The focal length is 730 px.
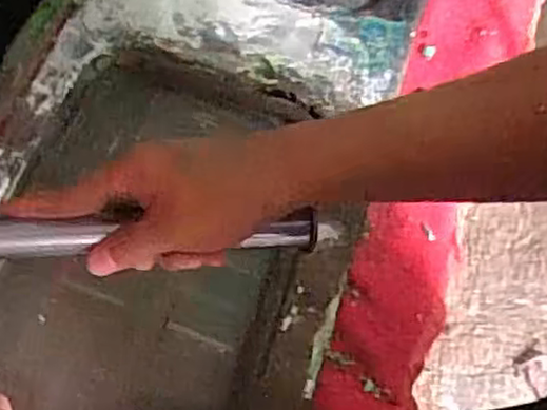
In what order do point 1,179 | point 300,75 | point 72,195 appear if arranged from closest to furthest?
point 72,195 → point 1,179 → point 300,75

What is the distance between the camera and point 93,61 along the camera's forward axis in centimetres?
74.5

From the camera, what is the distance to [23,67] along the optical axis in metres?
0.726

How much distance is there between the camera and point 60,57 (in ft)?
2.417

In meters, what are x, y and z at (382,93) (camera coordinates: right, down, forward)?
(0.104, -0.112, 0.799)

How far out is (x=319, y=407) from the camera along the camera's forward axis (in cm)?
67.1

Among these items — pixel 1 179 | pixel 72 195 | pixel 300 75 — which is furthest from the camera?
pixel 300 75

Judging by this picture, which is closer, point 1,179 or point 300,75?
point 1,179

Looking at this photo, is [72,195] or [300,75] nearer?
[72,195]

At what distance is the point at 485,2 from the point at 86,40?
49.4 cm

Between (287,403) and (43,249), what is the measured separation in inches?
11.69

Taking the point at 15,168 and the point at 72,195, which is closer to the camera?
the point at 72,195

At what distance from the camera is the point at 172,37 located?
784 millimetres

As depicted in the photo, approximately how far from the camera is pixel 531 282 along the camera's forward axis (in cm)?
160.9

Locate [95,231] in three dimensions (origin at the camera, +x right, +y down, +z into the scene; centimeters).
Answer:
(-10.1, 1.5, 40.4)

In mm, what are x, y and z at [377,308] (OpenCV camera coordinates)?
(97, 102, 745)

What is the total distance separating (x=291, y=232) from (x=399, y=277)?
1.150ft

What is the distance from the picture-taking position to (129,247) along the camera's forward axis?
1.301 feet

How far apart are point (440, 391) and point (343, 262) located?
0.876m

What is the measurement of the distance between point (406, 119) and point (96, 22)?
0.462 meters

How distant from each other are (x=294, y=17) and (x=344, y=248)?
0.298 metres

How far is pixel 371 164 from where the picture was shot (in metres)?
0.412

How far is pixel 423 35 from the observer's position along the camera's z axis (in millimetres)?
932
